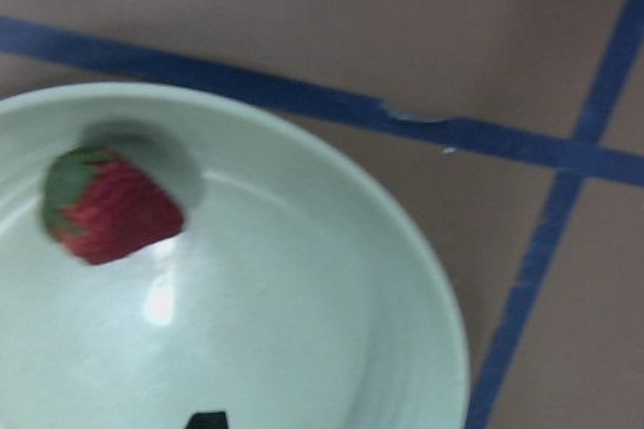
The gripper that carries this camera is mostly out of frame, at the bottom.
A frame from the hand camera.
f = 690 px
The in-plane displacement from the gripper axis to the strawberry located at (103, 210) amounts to 9.1 centimetres left and 4.4 centimetres up.
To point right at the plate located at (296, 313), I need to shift 4.2 centimetres left and 0.6 centimetres up.
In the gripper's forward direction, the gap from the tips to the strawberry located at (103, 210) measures 3.9 centimetres.
